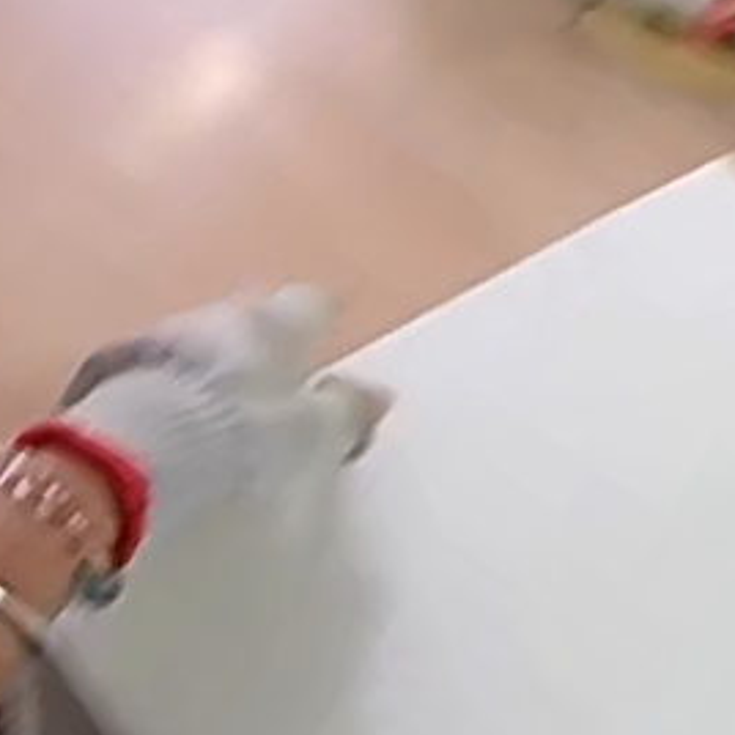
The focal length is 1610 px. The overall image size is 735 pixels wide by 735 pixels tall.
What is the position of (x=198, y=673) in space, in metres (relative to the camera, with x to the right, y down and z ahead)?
(-0.059, 0.107, 0.571)

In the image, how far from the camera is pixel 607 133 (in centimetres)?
95.8

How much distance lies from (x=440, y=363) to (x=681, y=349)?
0.325 ft

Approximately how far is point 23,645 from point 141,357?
0.330ft

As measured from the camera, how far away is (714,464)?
0.64 metres

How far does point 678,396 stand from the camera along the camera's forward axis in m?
0.65

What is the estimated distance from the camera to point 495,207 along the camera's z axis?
90.1 cm

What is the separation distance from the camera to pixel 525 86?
3.210ft

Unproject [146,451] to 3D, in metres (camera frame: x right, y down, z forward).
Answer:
(-0.068, 0.026, 0.500)

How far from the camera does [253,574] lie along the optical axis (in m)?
0.58

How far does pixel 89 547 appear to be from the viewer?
1.571ft

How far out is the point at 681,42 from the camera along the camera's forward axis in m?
1.02

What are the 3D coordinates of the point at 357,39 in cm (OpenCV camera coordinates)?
(-0.6, -20.5, 99.5)

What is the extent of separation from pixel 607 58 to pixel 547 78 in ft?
0.15

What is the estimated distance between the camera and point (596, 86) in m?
0.98

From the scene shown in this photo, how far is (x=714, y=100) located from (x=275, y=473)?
0.57m
